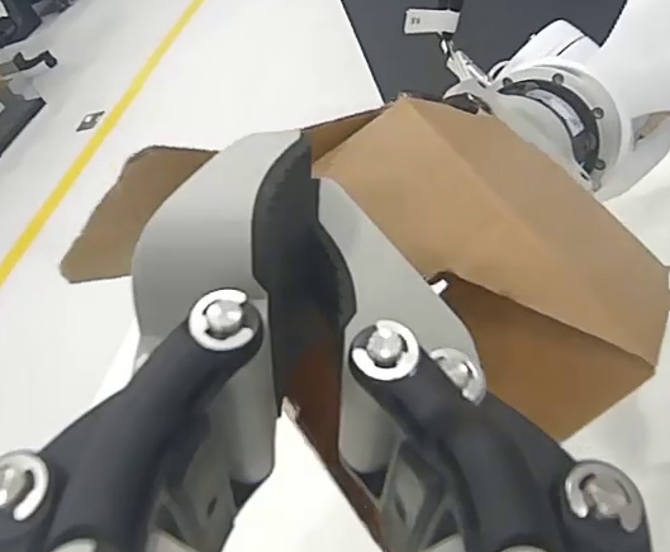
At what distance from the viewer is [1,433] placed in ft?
5.160

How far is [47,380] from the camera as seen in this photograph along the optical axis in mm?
1634

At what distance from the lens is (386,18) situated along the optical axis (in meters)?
1.108

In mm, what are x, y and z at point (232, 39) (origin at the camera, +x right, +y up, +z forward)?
(-456, 1050, 2576)

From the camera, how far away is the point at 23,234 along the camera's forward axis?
2.182 m

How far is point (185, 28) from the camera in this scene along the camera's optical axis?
9.457 ft

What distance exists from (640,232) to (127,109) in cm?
244.9

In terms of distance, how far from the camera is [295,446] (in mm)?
492

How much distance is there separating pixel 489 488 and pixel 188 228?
0.207ft

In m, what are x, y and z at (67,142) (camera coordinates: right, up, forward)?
(-1.175, 0.579, 2.544)

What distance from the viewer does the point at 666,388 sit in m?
0.410

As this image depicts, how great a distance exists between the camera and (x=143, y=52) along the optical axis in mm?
2887

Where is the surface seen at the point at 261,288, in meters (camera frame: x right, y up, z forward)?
(-0.013, -0.002, 0.106)

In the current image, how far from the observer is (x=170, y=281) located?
0.106 meters

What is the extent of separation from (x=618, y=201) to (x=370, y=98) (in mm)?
1498
